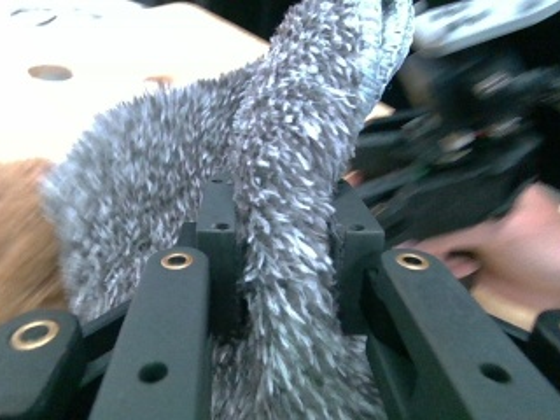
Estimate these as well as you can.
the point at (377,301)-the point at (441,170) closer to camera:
The point at (377,301).
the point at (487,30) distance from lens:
14.3 centimeters.
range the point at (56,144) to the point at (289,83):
27.4 centimeters.
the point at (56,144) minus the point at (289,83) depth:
20.0 centimeters.
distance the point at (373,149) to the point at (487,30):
7.7 centimeters.
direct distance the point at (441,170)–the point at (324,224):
10.3 centimeters.
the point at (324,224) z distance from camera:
8.7 centimeters.
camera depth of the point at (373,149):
20.8 centimeters.
